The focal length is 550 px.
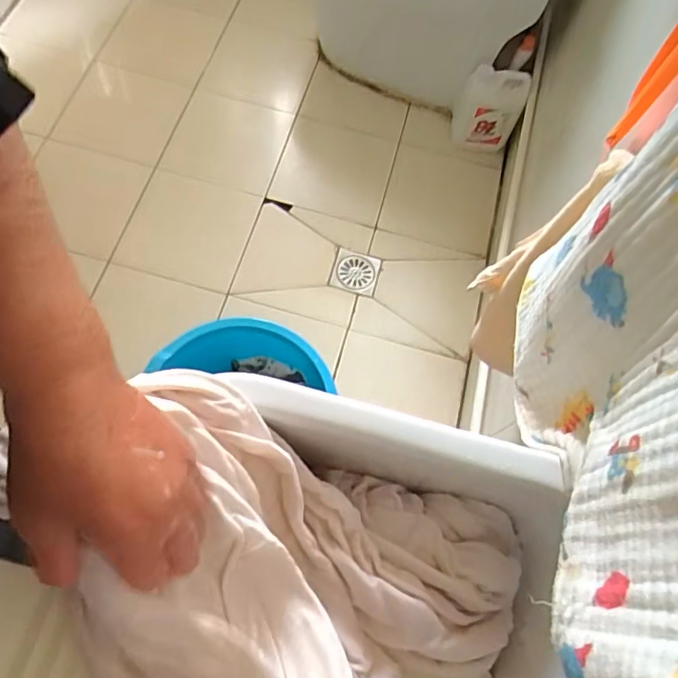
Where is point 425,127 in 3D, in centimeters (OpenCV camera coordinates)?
(24.8, -60.5, 157.5)

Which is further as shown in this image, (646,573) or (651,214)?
(651,214)

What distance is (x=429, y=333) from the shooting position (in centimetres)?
133.3

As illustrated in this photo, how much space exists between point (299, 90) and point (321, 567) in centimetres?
197.2

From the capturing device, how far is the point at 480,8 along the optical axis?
136.1 centimetres

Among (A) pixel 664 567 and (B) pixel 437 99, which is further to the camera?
(B) pixel 437 99

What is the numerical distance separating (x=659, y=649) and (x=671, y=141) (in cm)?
30.4

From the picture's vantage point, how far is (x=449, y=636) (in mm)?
446

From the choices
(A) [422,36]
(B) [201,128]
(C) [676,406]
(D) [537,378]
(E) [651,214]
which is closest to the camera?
(C) [676,406]

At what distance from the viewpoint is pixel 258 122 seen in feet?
5.22

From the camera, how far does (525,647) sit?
1.567 ft

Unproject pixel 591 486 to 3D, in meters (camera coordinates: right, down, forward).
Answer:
(0.169, 0.099, 0.368)

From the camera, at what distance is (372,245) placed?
139.9 cm

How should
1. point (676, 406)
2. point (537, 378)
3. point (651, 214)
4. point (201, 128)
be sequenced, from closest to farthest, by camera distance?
point (676, 406) < point (651, 214) < point (537, 378) < point (201, 128)

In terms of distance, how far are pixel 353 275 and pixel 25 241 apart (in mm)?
1146

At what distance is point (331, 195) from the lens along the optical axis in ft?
4.72

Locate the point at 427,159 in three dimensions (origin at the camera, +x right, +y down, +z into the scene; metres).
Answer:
(0.250, -0.504, 1.546)

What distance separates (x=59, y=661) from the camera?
1.081ft

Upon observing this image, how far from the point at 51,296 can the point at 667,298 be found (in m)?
0.37

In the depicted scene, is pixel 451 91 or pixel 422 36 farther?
pixel 451 91

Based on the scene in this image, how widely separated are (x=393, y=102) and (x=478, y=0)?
13.53 inches

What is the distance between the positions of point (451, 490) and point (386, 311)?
0.85 metres

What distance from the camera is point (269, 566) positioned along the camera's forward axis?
386mm
